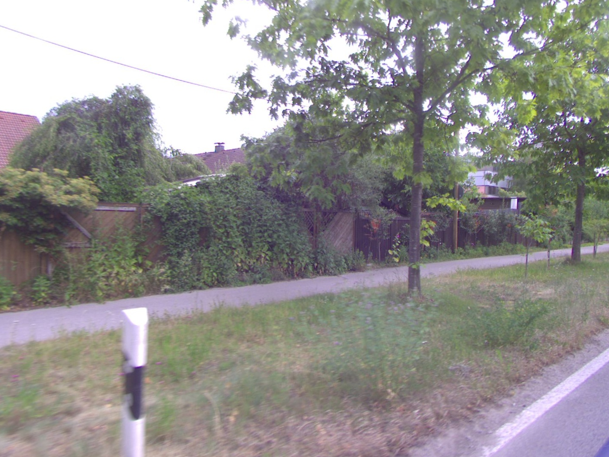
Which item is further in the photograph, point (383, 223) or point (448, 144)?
point (383, 223)

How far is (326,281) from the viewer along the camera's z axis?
10732mm

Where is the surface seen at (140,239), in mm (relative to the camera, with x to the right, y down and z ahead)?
(-3789, 248, 9648)

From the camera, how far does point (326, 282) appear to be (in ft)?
34.4

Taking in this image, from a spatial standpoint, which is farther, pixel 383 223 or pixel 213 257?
pixel 383 223

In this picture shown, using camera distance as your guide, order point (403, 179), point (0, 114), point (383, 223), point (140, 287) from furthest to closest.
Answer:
point (0, 114)
point (403, 179)
point (383, 223)
point (140, 287)

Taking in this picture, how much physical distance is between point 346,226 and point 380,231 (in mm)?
1590

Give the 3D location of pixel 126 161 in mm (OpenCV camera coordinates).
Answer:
(-4994, -1798, 11618)

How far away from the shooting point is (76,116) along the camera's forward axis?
11171 mm

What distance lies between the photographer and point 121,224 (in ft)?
30.8

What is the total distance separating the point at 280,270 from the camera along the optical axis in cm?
1138

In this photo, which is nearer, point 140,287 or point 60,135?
point 140,287

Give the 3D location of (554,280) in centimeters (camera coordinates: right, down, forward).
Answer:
(474, 95, 824)

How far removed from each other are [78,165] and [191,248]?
168 inches

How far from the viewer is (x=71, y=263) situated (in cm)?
867

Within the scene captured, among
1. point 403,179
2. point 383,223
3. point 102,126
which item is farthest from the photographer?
point 403,179

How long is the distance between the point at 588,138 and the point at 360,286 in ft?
38.4

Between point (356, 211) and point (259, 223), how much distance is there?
346cm

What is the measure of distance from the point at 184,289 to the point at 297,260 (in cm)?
387

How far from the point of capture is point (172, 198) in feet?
33.0

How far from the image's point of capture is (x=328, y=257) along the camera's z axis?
1256 cm

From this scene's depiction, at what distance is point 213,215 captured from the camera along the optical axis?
34.8 feet

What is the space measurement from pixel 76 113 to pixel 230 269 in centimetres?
613
